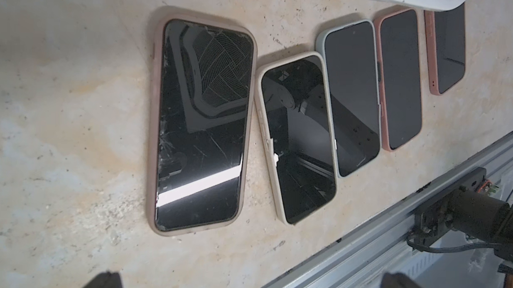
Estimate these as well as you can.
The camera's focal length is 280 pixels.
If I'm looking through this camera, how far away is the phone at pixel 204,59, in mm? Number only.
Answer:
206
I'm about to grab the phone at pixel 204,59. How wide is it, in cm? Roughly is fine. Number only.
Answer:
8
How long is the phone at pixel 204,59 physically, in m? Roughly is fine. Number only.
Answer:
0.15
